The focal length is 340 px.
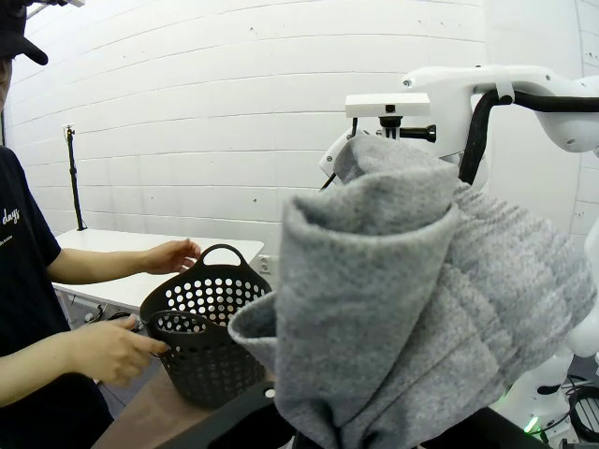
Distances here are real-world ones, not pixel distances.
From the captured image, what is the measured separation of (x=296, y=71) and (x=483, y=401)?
5.598ft

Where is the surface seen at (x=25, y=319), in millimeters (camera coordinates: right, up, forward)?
(-440, -145, 404)

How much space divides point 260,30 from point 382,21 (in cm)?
61.9

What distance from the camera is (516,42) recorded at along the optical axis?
1.26 meters

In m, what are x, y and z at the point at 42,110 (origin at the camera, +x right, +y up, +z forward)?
(-1.925, 0.892, 1.913)

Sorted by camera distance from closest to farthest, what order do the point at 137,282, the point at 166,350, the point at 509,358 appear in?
the point at 509,358, the point at 166,350, the point at 137,282

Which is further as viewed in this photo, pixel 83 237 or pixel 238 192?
pixel 238 192

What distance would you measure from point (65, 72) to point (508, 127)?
2.75 meters

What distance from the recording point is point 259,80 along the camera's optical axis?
5.252ft

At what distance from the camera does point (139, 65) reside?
66.47 inches

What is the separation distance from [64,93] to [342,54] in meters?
1.89

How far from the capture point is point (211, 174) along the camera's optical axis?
1.76 meters

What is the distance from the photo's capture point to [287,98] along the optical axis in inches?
62.92

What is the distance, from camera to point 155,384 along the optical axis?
0.60 m

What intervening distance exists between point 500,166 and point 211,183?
1.49 meters

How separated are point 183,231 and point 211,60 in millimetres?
980

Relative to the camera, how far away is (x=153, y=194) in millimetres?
1876

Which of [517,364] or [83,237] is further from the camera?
[83,237]

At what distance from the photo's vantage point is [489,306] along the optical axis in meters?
0.07

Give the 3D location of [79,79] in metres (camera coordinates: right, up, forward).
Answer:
(-1.478, 1.013, 1.782)

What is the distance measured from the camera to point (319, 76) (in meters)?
1.55

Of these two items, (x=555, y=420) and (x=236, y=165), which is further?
(x=236, y=165)

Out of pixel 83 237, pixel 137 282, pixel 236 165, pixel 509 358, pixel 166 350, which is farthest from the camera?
pixel 236 165
